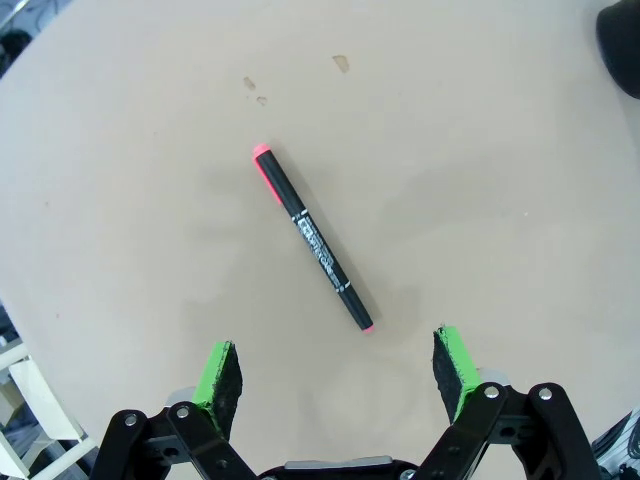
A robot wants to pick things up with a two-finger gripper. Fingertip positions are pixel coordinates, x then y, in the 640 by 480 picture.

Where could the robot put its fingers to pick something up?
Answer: [[295, 254], [339, 228]]

